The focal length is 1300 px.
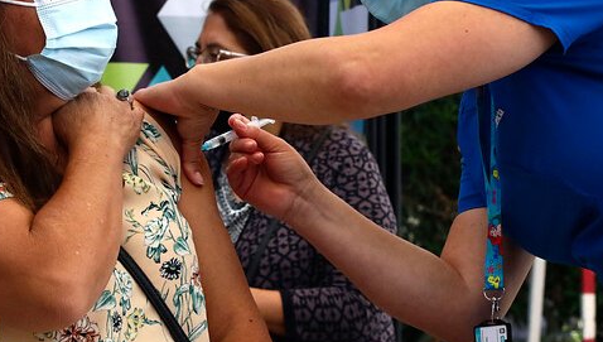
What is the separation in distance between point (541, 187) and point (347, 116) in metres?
0.28

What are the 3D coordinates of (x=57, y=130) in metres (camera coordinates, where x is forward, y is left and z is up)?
(1.97, 0.37, 0.06)

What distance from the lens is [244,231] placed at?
3.01m

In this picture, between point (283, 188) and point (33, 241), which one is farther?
point (283, 188)

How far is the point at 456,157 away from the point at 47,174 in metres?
4.37

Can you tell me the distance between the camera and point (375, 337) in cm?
294

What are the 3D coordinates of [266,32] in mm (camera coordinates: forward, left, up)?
(3206, 86, 345)

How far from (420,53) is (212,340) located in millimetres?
668

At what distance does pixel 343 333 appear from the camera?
2.86 meters

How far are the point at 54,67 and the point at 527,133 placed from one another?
0.73 meters

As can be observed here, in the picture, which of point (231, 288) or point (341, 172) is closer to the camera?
point (231, 288)

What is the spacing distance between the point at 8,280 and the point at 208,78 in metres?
0.38

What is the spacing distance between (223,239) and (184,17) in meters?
2.30

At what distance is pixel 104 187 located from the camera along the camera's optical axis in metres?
1.79

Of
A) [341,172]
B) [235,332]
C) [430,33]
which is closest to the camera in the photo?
[430,33]

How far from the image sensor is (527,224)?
6.01 feet

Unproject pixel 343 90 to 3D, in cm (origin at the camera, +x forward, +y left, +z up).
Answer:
(160, -5, 10)

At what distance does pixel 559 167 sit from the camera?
1.67m

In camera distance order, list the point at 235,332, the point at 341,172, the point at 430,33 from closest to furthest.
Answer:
the point at 430,33
the point at 235,332
the point at 341,172

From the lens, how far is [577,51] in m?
1.65

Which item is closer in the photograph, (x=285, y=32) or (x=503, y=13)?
(x=503, y=13)

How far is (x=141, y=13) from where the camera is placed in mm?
4246

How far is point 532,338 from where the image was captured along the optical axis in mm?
5510
